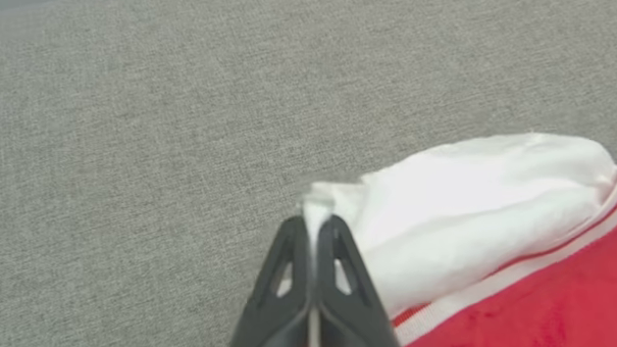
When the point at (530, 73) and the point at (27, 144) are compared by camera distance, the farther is the point at (530, 73).
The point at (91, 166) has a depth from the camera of 0.207 meters.
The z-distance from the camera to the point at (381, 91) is 0.236 meters.
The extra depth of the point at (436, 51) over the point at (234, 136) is 0.033 meters.
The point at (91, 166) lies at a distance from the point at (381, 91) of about 0.133 meters.
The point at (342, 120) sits 0.226 meters from the camera.
